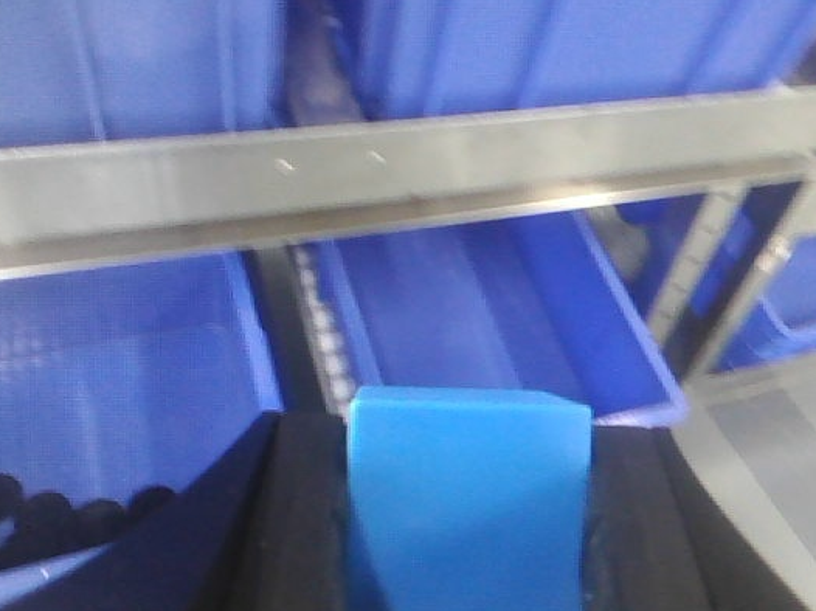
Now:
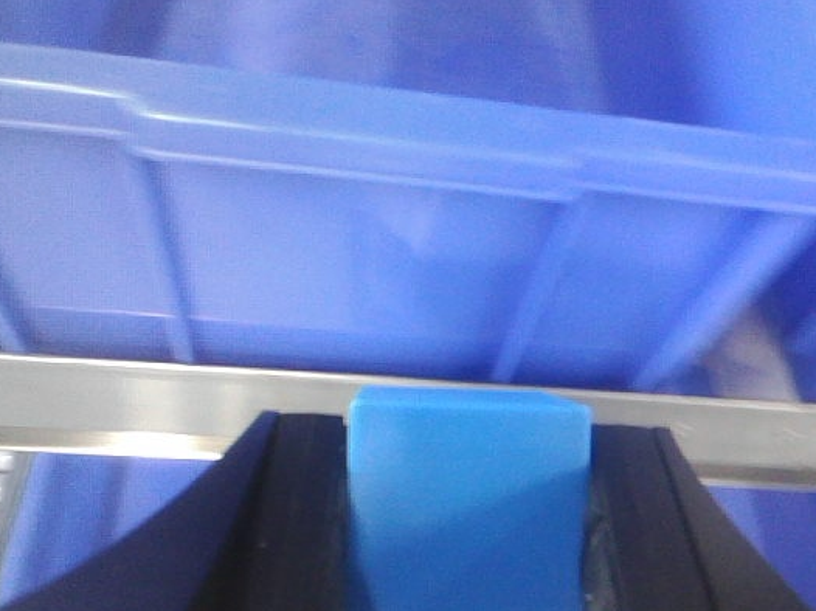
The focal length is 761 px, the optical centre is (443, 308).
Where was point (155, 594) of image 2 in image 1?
on the gripper
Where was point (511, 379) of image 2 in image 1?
[112, 131]
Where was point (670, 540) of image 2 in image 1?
on the gripper
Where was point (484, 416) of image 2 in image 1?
moved
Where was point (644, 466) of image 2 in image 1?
on the gripper
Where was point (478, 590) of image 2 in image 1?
moved
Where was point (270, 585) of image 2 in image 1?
on the gripper
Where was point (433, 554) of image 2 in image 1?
moved
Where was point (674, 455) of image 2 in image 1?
on the gripper
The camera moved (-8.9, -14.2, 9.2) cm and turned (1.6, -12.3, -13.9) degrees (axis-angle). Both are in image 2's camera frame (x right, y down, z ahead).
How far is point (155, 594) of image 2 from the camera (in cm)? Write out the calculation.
Match in image 1: it moves with the camera, so can't triangulate
Estimated depth ≈ 6.9 cm
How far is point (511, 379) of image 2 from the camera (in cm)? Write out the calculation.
Match in image 1: (112, 131)
Lens distortion: small
Corrected for the turn = (112, 131) rotated by (-1.6, 12.3, 13.9) degrees = (337, 113)
Disparity in y = 113 - 379 = -266 px
Pixels from centre = 113 - 308 = -195 px
Depth = (focal length × move down - pixels from centre × move ahead) / disparity = (761 × (-14.2) - (-195) × 9.2) / (-266) = (-10806.2 - (-1794)) / (-266) = -9012.2 / (-266) = 33.9 cm
